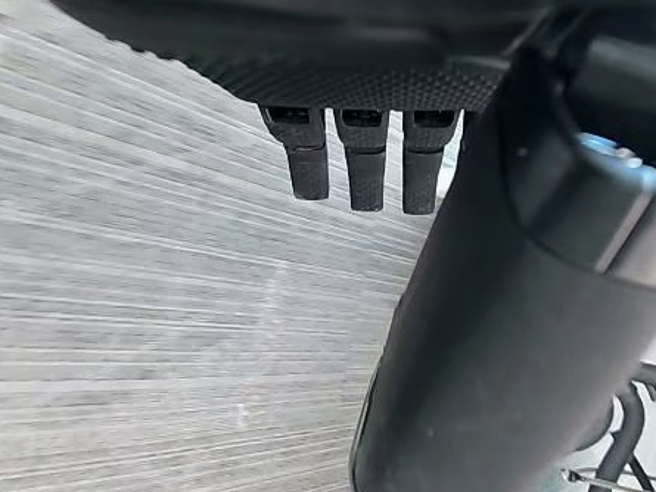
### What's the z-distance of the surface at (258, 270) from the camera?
29.7 in

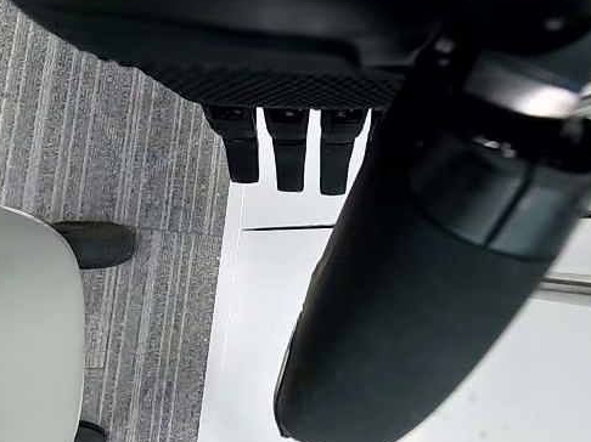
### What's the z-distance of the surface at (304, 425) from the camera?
2.9 in

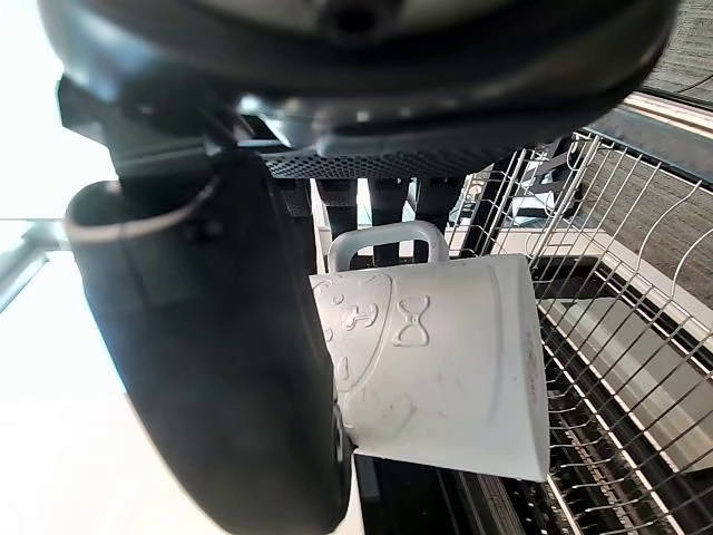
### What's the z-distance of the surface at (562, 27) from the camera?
1.7 in

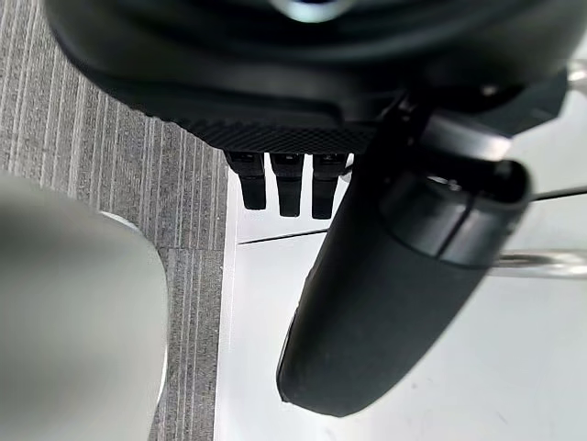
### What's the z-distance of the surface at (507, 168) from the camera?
1.8 in

